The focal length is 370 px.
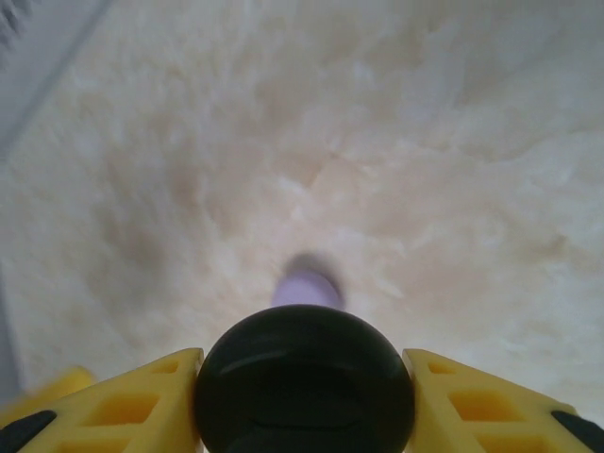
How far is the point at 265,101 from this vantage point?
266mm

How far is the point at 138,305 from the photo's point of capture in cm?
37.6

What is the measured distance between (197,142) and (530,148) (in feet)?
0.787

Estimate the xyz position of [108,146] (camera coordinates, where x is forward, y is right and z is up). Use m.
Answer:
(0.388, -0.204, 0.088)

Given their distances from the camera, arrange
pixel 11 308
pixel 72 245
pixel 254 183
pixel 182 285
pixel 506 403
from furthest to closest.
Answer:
pixel 11 308, pixel 72 245, pixel 182 285, pixel 254 183, pixel 506 403

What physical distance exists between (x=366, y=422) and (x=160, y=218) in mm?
309

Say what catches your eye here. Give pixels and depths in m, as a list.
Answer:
- round black case (304, 373): 0.074 m

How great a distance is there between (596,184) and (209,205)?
25.2cm

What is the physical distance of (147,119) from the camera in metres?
0.346

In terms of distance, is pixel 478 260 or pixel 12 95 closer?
pixel 478 260

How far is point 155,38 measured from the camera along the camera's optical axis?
0.332 metres

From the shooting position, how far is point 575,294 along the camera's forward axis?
0.560 ft

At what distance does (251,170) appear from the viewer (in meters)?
0.278

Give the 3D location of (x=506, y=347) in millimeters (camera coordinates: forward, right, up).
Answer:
(189, 105, -60)

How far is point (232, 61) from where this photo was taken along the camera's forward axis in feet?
0.922

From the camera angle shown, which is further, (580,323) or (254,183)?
(254,183)

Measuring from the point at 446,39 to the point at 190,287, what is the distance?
0.266 m

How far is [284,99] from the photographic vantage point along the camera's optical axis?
0.841 ft
